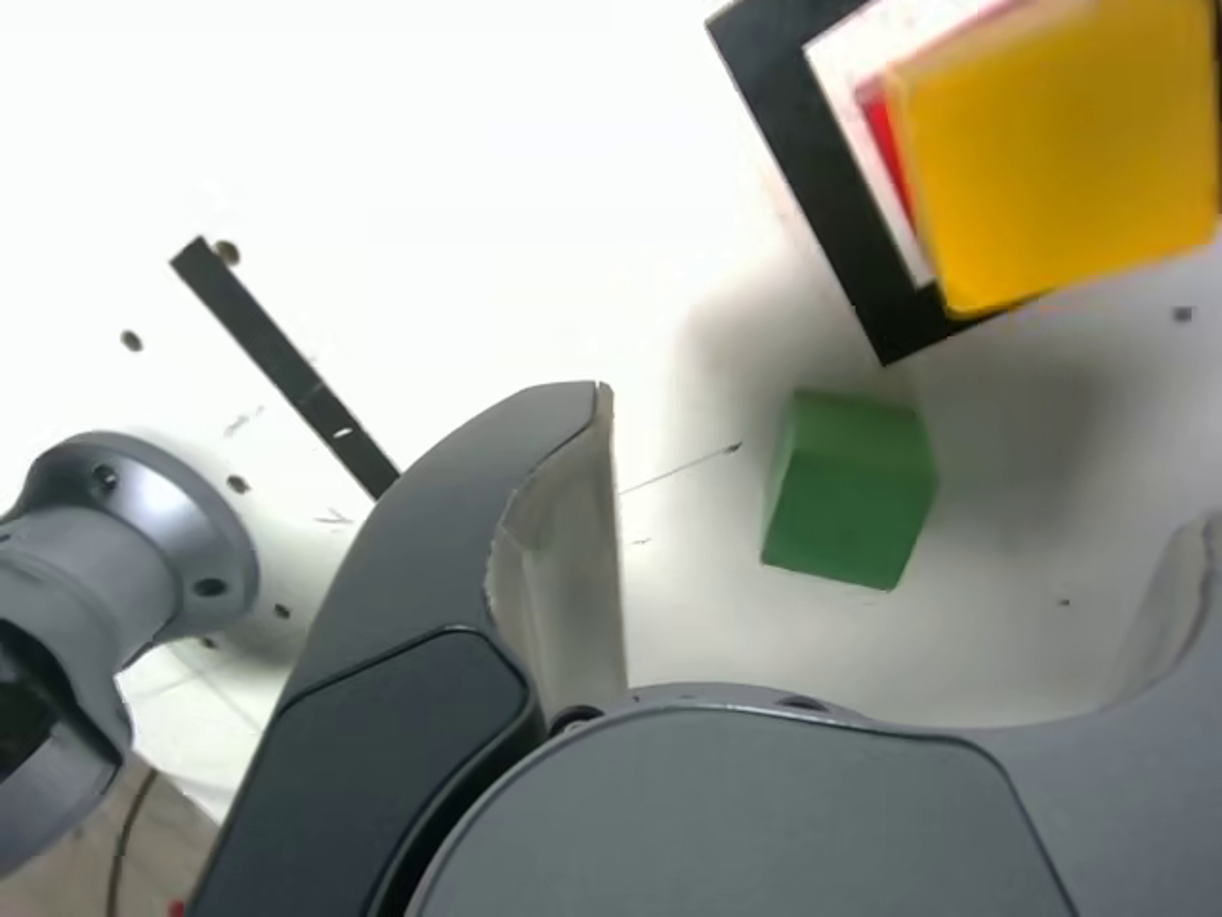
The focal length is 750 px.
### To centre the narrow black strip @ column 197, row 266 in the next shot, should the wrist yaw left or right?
left

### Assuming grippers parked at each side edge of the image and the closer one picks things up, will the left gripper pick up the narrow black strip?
yes

